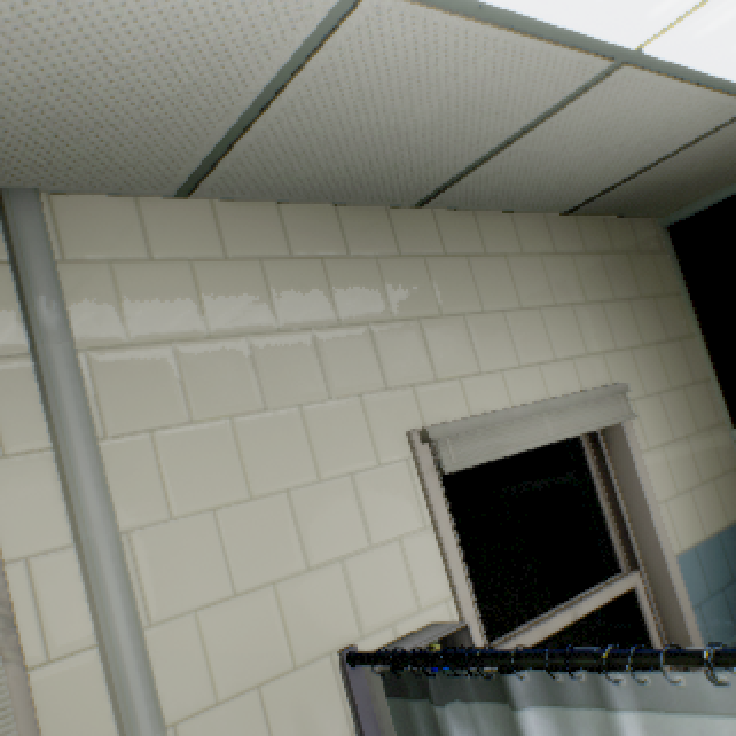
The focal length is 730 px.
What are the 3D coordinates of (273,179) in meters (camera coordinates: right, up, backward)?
(-0.29, 0.58, -2.32)

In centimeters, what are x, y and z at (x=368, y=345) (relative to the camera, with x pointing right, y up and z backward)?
(0, 8, -259)

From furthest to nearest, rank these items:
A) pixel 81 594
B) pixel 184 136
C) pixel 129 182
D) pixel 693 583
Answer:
pixel 693 583
pixel 129 182
pixel 184 136
pixel 81 594

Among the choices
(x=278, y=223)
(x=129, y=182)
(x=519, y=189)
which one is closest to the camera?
(x=129, y=182)

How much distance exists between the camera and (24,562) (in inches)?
68.4

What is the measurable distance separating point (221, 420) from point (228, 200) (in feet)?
2.43

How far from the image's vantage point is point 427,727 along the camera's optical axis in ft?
5.38

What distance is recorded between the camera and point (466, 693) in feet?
5.05

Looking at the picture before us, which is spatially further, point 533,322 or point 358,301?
point 533,322

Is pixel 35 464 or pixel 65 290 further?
pixel 65 290

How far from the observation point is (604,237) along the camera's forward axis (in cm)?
377

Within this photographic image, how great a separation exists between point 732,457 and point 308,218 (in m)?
2.75

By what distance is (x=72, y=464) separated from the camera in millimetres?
1821

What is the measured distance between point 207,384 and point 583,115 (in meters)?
1.53

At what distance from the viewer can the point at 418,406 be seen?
2648 mm

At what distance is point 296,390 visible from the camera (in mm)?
2351

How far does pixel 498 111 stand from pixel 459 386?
3.31 ft

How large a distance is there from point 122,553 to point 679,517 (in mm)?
2676

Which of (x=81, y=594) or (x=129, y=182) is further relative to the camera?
(x=129, y=182)

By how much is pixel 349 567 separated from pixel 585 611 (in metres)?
1.30

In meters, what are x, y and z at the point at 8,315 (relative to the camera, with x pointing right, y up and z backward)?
(-0.92, 0.13, -1.89)

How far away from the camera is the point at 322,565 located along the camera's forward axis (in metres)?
2.22

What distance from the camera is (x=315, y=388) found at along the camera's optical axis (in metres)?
2.40
